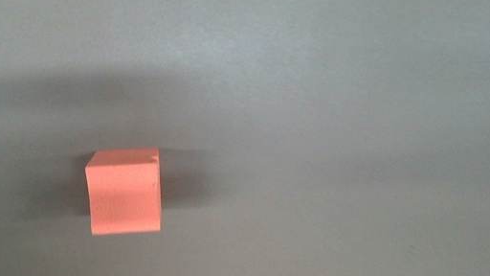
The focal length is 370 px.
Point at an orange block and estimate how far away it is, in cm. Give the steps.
Pixel: (124, 191)
Edge pixels: (88, 193), (161, 189)
Size in pixels = sqrt((161 - 88)^2 + (193 - 189)^2) = 73 px
Physical size ≈ 5.9 cm
Depth = focal length * physical size / size in pixels = 370 * 5.9 / 73 = 29.9 cm
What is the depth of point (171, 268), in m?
0.39
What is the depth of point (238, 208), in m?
0.38
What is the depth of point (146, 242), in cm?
38.4
